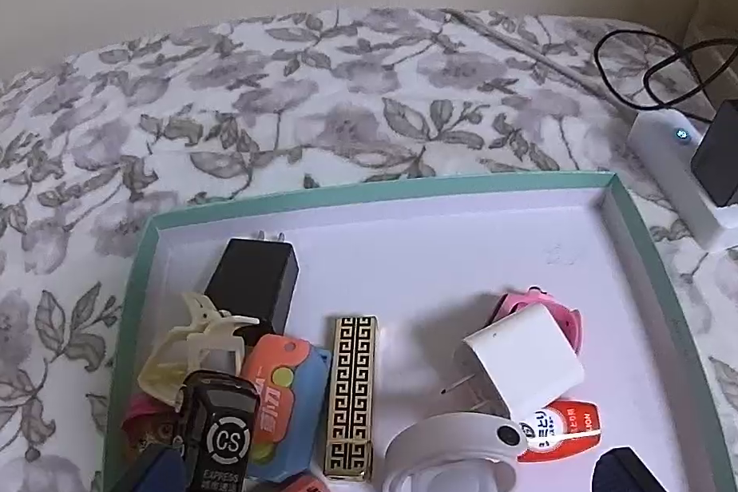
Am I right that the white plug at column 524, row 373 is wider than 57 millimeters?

No.

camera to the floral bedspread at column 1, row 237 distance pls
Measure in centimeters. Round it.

31

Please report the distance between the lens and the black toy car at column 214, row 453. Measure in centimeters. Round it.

17

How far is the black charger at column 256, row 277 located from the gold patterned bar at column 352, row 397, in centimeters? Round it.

8

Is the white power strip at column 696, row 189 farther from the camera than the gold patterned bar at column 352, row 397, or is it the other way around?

white power strip

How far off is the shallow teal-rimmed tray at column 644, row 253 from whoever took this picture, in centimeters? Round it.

26

